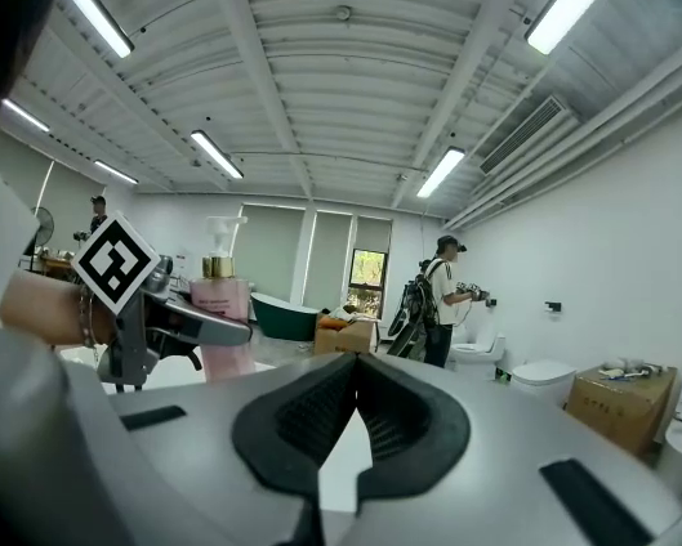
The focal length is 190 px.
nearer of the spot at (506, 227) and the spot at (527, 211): the spot at (527, 211)
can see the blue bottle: no
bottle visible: yes
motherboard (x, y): not visible
